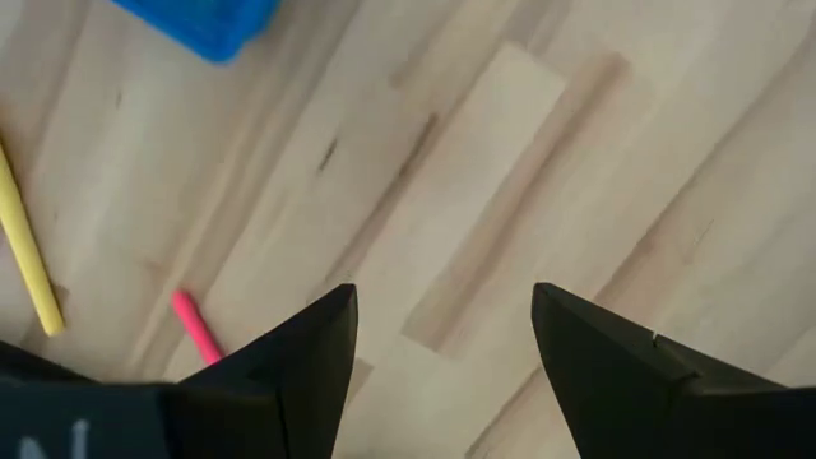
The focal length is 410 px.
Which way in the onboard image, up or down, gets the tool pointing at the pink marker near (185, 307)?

down

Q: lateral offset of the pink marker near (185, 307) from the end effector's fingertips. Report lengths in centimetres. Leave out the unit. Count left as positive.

15

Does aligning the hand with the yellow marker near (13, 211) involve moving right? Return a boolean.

false

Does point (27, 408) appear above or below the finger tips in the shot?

below

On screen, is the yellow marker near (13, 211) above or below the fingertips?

above

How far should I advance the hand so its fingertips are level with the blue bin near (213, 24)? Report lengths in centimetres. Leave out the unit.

8

